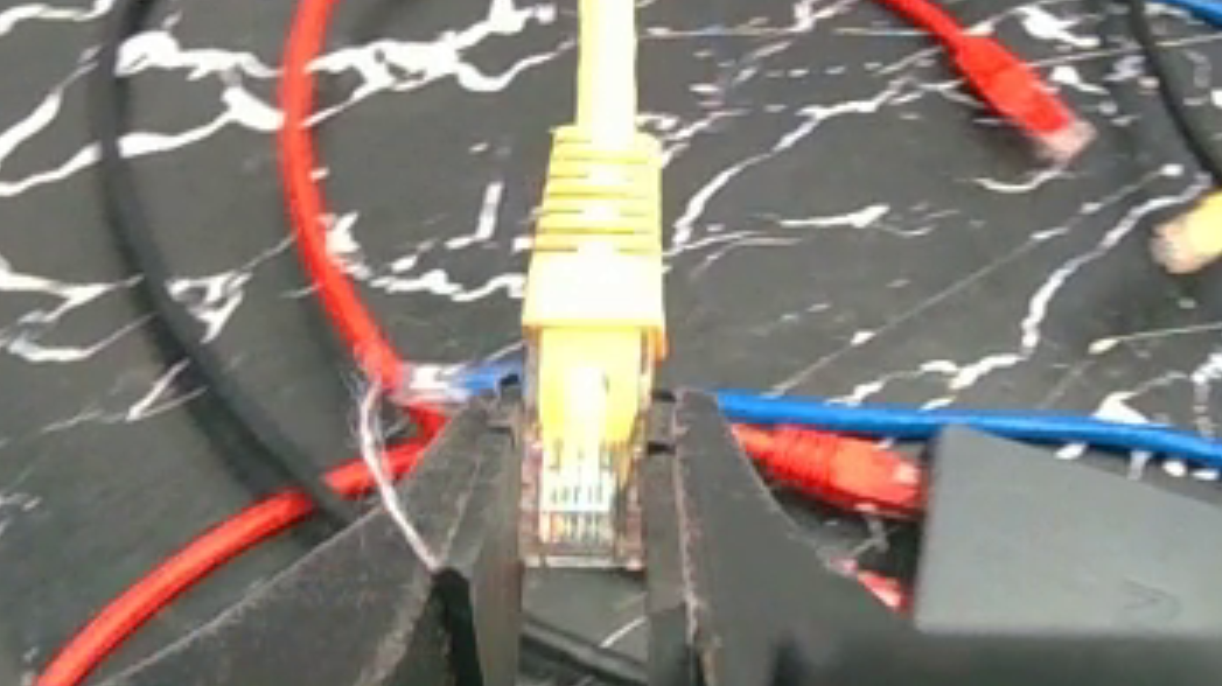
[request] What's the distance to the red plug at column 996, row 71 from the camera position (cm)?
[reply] 40.8 centimeters
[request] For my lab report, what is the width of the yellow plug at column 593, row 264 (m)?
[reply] 0.012 meters
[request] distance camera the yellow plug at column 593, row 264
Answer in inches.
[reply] 5.6 inches
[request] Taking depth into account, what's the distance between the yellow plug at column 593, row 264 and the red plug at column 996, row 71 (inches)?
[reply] 11.3 inches
